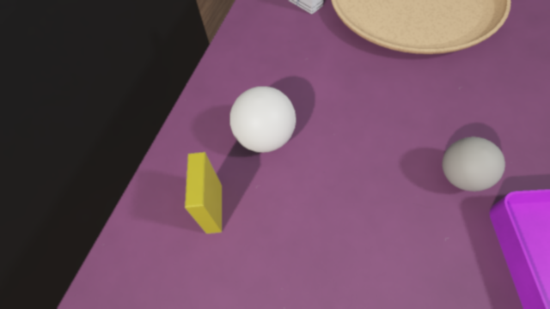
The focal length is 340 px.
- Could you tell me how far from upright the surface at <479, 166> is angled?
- Around 54 deg
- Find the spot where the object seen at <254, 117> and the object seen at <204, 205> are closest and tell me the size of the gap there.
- Around 3.4 centimetres
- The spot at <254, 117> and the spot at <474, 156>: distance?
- Around 16.7 centimetres
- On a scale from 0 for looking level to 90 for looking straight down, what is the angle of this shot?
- Around 60 deg
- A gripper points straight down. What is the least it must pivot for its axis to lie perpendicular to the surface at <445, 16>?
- Around 0 deg
